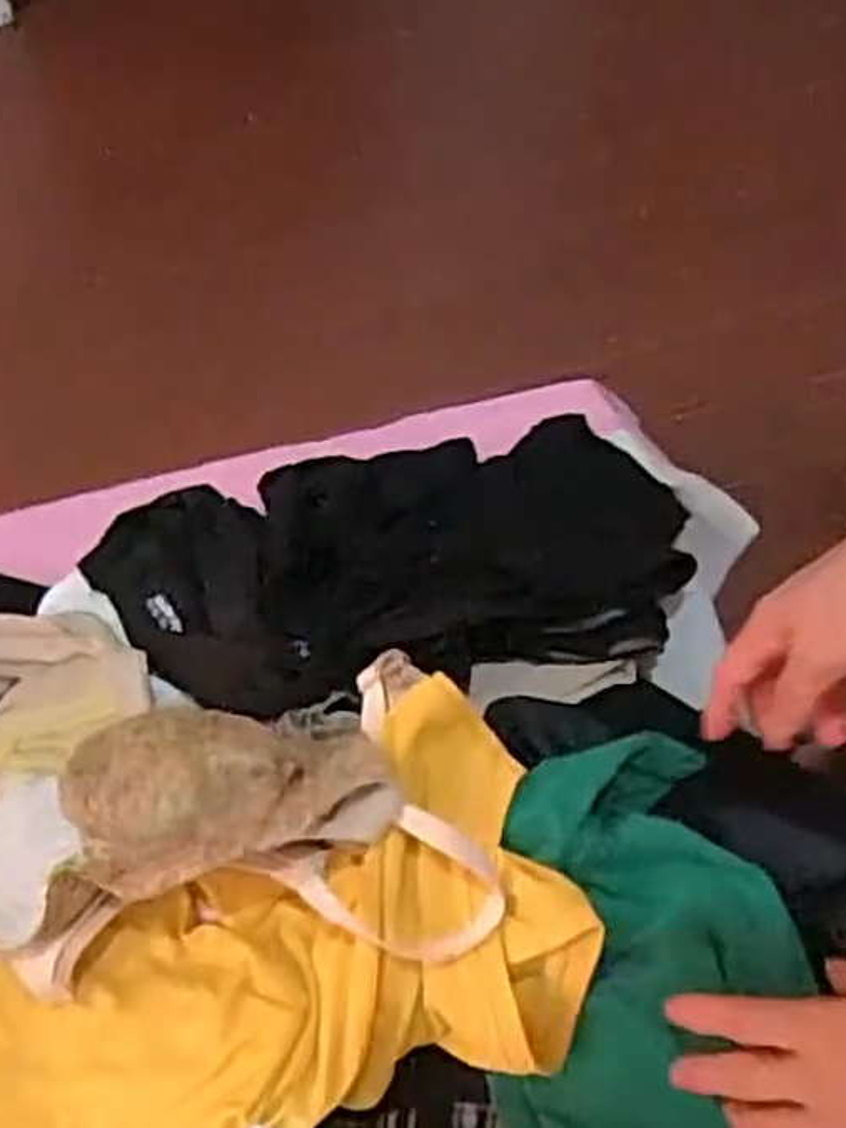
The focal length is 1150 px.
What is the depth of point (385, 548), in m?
0.62
